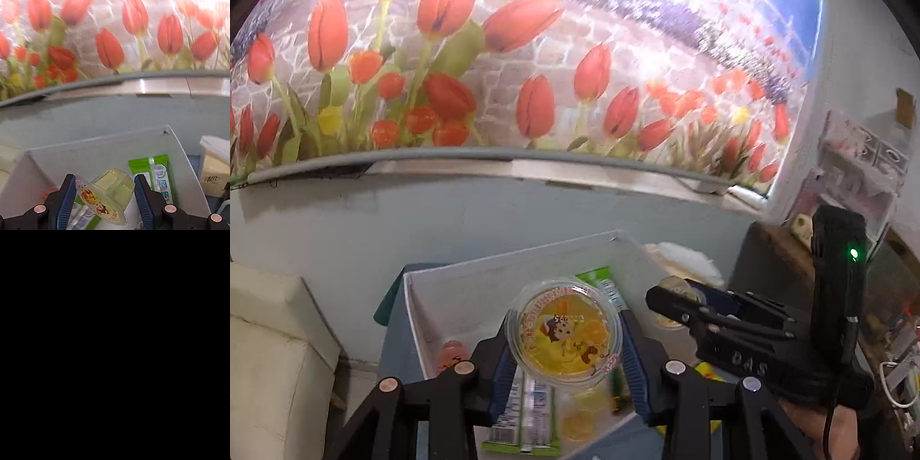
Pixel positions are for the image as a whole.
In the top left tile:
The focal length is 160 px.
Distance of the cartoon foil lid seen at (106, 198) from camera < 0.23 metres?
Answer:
yep
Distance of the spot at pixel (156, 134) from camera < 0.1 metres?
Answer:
nope
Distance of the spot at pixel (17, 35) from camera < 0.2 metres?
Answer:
nope
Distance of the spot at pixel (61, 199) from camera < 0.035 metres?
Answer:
nope
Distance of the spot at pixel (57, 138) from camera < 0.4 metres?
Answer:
nope
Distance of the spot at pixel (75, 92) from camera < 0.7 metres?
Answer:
yep
